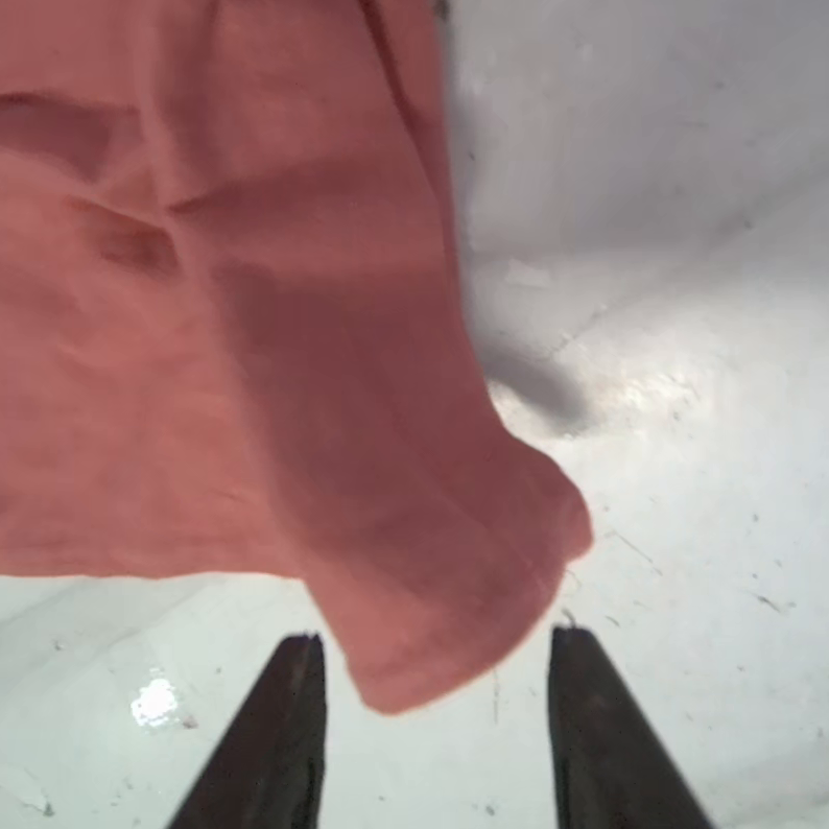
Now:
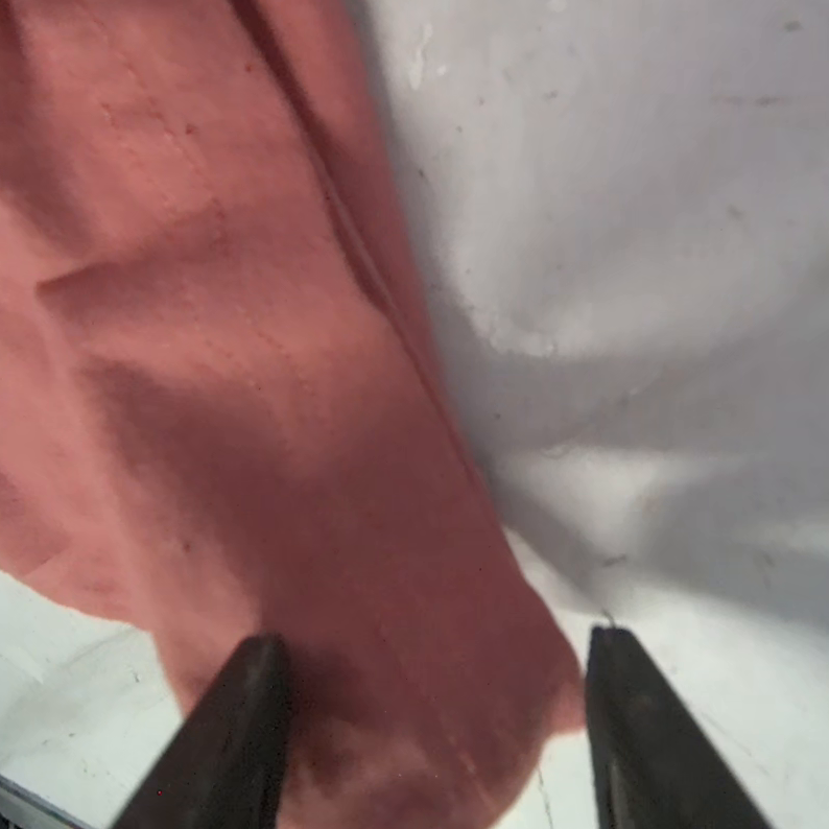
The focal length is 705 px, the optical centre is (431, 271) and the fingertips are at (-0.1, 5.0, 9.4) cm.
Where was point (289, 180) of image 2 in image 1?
[391, 144]
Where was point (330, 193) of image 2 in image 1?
[414, 160]
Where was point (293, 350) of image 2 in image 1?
[393, 264]
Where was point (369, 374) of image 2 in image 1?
[436, 288]
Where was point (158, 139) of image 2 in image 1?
[294, 102]
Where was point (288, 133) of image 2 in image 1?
[390, 112]
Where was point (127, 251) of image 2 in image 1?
[252, 183]
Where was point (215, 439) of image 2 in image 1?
[331, 327]
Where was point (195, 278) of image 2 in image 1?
[326, 204]
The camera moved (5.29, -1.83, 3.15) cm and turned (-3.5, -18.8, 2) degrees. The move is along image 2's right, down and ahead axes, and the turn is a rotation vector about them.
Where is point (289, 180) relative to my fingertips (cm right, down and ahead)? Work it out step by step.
Same point in image 1: (391, 144)
Lens distortion: small
Corrected for the turn = (391, 144) rotated by (3.5, 18.8, -2) degrees = (623, 91)
Parallax in x = 623 - 289 = 334 px
Pixels from centre = 623 - 431 = 192 px
Depth = (focal length · move right - pixels from centre · move ahead) / parallax = (705 · 5.29 - 192 · 3.15) / 334 = (3729.45 - 604.8) / 334 = 3124.65 / 334 = 9.4 cm
Right of the camera = (x - centre x) · depth / focal length = (289 - 431) · 9.4 / 705 = -1.9 cm
Down from the camera = (y - centre y) · depth / focal length = (180 - 271) · 9.4 / 705 = -1.2 cm
Offset = (right, down, depth) - fingertips = (-1.9, -1.2, 9.4) - (-0.1, 5.0, 9.4) = (-1.8, -6.2, 0.0) cm
Is that point where the fingertips would close? no
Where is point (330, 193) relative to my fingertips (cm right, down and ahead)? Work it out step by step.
Same point in image 1: (414, 160)
Lens distortion: small
Corrected for the turn = (414, 160) rotated by (3.5, 18.8, -2) degrees = (648, 105)
Parallax in x = 648 - 330 = 318 px
Pixels from centre = 648 - 431 = 217 px
Depth = (focal length · move right - pixels from centre · move ahead) / parallax = (705 · 5.29 - 217 · 3.15) / 318 = (3729.45 - 683.55) / 318 = 3045.9 / 318 = 9.6 cm
Right of the camera = (x - centre x) · depth / focal length = (330 - 431) · 9.6 / 705 = -1.4 cm
Down from the camera = (y - centre y) · depth / focal length = (193 - 271) · 9.6 / 705 = -1.1 cm
Offset = (right, down, depth) - fingertips = (-1.4, -1.1, 9.6) - (-0.1, 5.0, 9.4) = (-1.3, -6.1, 0.2) cm
Is that point where the fingertips would close? no
